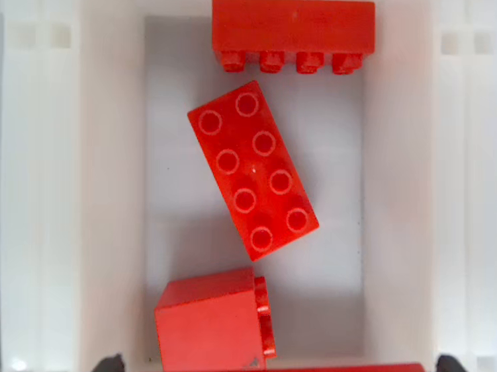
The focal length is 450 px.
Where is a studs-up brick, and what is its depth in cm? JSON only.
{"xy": [245, 151], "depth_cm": 18.3}
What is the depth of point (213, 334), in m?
0.170
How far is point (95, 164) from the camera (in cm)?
13.4
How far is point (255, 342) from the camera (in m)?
0.171
